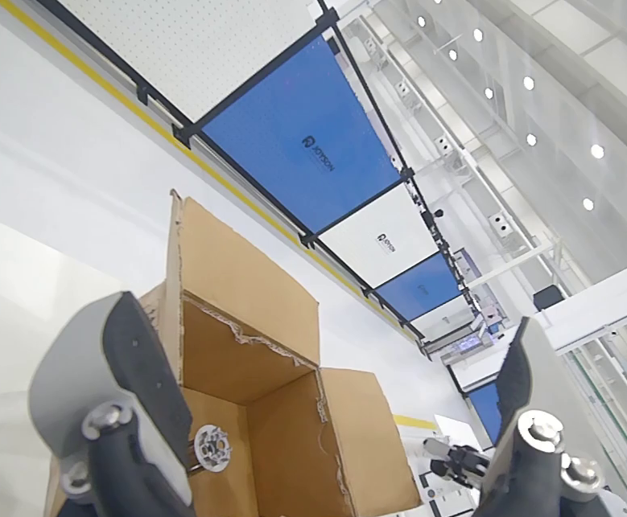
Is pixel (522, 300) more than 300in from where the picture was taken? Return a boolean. false
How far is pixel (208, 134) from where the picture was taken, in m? 2.531m
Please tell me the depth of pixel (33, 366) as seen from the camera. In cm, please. 40.0cm
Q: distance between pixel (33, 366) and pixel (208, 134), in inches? 92.1in
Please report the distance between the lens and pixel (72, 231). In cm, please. 135.8cm
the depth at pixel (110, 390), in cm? 8.2cm
